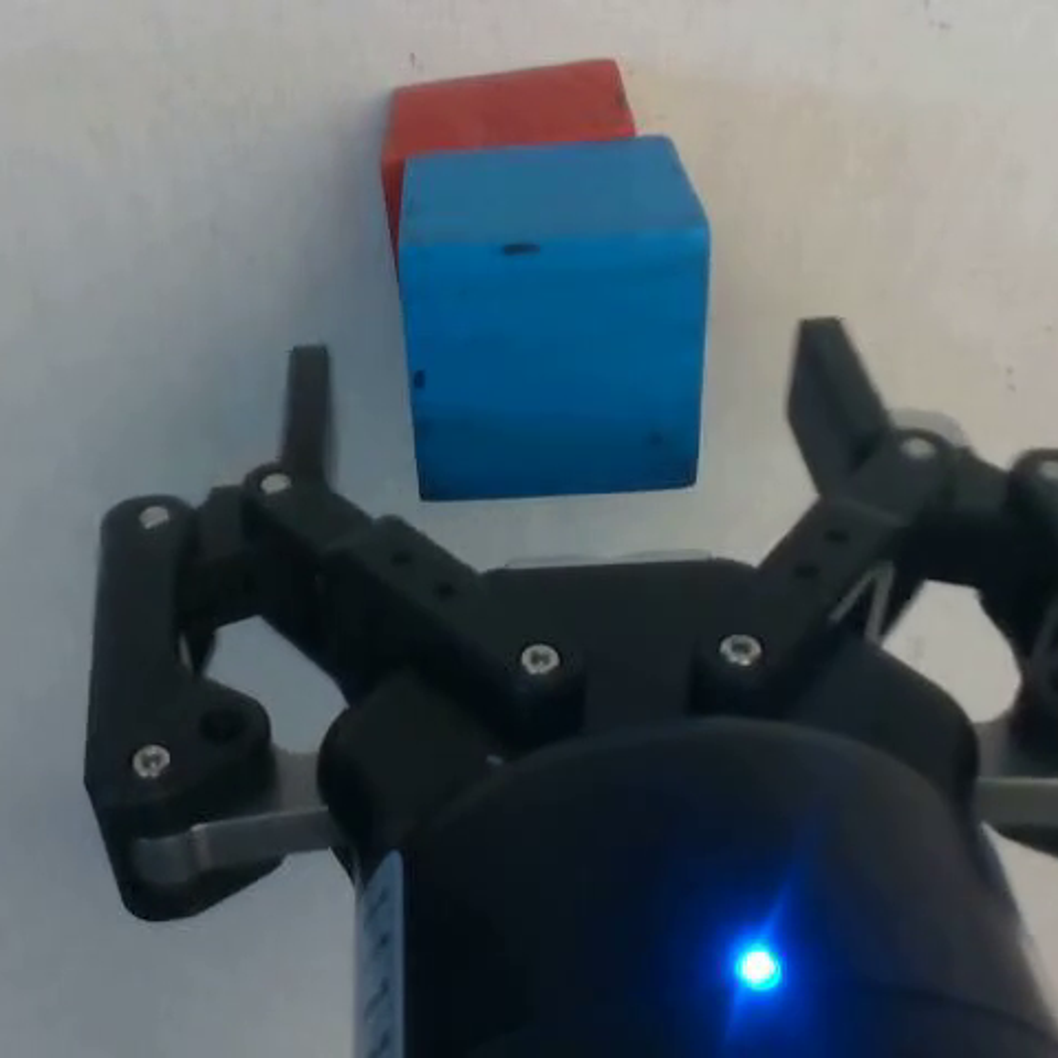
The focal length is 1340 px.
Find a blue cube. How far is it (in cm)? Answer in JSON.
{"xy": [554, 263], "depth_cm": 21.4}
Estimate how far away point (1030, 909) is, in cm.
43.7
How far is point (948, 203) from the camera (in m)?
0.309
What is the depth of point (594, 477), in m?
0.235
